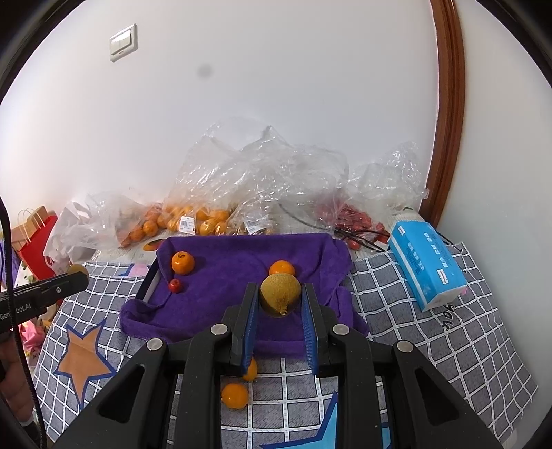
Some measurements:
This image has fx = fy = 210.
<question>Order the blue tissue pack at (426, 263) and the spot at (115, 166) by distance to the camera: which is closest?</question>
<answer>the blue tissue pack at (426, 263)</answer>
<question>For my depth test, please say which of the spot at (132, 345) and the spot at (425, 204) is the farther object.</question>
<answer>the spot at (425, 204)</answer>
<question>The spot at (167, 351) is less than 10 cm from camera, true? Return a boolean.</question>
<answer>true</answer>
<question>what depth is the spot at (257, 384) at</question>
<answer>22 cm</answer>
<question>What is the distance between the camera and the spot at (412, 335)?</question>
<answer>23 cm</answer>
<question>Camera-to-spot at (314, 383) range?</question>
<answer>21 cm</answer>
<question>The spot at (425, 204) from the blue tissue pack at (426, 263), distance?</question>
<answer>35 cm</answer>
